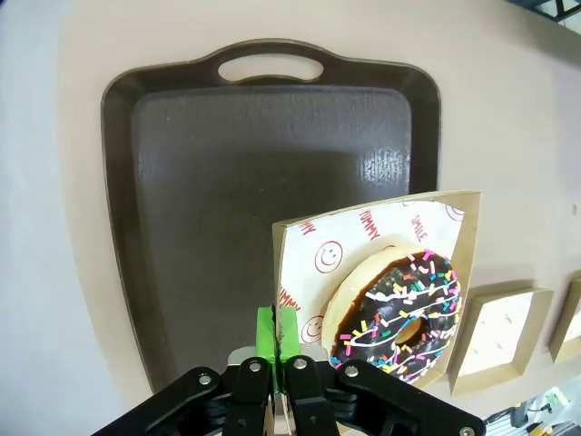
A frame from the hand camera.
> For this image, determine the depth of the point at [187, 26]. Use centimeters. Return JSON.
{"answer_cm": 24.6}
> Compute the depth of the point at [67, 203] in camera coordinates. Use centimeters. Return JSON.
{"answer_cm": 27.9}
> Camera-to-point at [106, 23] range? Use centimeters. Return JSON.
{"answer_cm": 23.6}
